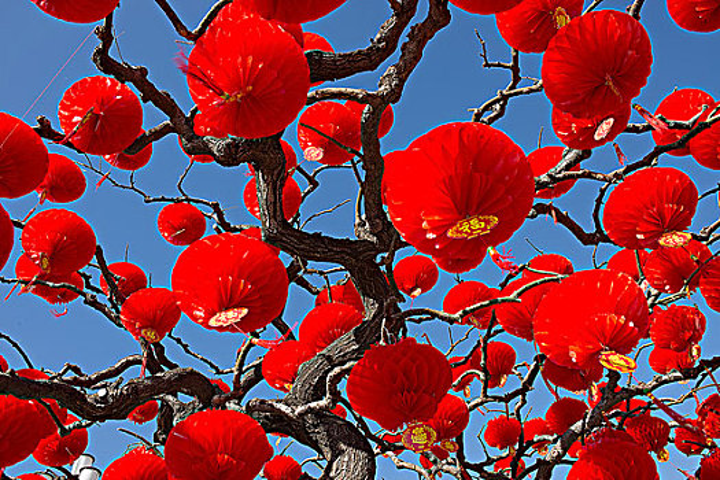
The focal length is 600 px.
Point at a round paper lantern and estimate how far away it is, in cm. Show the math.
Position in the image: (458, 192)
Edge pixels: (394, 224), (525, 159)
Size in pixels = sqrt((525 - 394)**2 + (224 - 159)**2) = 146 px
Physical size ~ 32.2 cm
Depth = focal length * physical size / size in pixels = 600 * 32.2 / 146 = 132.3 cm
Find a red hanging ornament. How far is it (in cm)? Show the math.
Position in the image: (231, 283)
Edge pixels: (173, 272), (287, 294)
Size in pixels = sqrt((287 - 173)**2 + (294 - 272)**2) = 116 px
Physical size ~ 32.8 cm
Depth = focal length * physical size / size in pixels = 600 * 32.8 / 116 = 169.7 cm
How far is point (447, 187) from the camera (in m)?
1.304
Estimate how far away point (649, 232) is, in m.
2.070
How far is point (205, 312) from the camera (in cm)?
166.6
